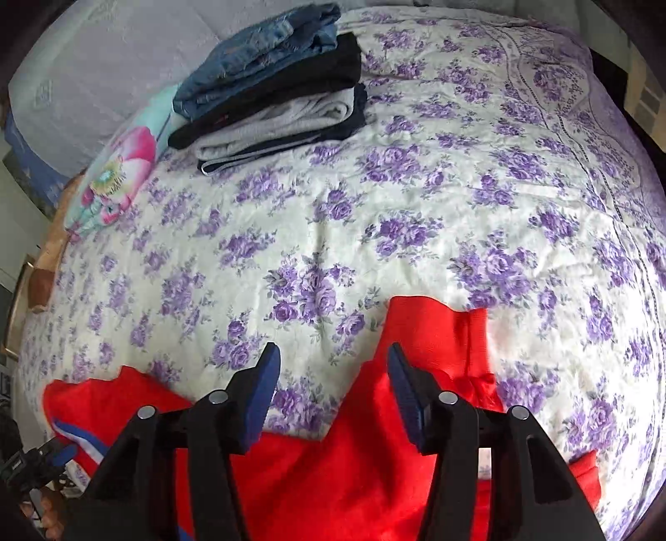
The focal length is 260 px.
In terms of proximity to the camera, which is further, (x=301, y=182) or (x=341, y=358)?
(x=301, y=182)

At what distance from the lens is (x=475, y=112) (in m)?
0.275

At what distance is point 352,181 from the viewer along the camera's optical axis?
0.829 feet

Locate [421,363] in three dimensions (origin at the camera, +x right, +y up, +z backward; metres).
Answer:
(0.050, -0.046, -0.137)

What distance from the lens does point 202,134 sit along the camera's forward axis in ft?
0.896

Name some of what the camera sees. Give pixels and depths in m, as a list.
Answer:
- bedspread [375,217]: 0.225 m

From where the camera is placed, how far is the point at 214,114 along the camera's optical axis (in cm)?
24.9

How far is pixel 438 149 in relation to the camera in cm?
24.7

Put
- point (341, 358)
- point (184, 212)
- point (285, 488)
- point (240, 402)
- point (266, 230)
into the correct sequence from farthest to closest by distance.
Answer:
1. point (184, 212)
2. point (266, 230)
3. point (341, 358)
4. point (285, 488)
5. point (240, 402)

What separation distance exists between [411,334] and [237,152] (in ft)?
1.101

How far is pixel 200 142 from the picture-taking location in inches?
11.20

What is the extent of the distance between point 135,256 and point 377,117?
415 millimetres

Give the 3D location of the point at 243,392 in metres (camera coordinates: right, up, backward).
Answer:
(-0.032, -0.038, -0.079)

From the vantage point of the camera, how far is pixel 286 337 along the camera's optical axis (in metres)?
0.196

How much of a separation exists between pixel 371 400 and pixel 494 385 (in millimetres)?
83

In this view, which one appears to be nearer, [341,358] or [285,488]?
[285,488]

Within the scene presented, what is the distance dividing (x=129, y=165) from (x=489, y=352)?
63.3 centimetres

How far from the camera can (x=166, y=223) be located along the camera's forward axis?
0.322 meters
